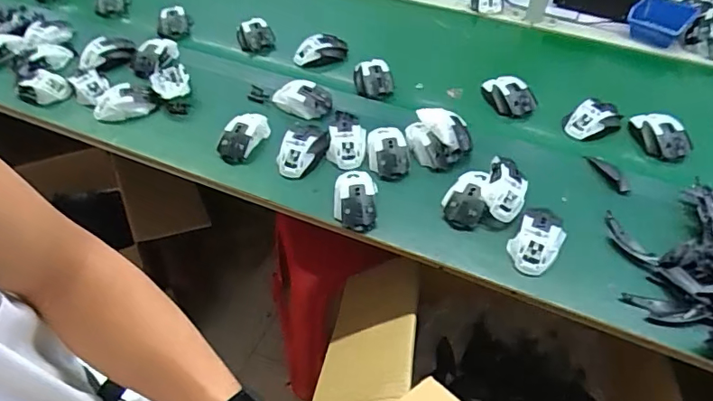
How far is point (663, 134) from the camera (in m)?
0.880
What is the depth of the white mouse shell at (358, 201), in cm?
79.1
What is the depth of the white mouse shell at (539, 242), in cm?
74.6
